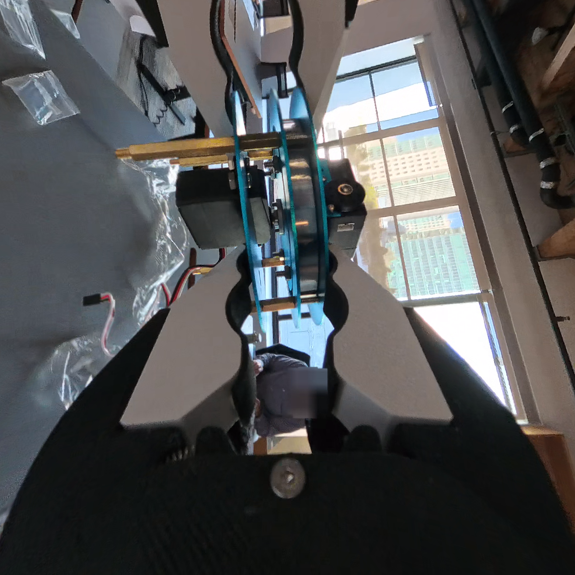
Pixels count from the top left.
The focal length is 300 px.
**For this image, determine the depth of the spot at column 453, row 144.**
3.5 meters

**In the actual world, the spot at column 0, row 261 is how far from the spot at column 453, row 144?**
4.4 meters

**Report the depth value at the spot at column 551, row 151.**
2.3 meters

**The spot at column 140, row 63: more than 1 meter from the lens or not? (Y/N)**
Y

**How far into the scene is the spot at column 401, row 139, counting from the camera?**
3.9 meters

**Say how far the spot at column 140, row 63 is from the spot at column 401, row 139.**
3.2 meters

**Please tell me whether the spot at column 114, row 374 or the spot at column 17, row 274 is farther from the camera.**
the spot at column 17, row 274

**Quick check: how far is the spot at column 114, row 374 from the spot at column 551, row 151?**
3.3 meters

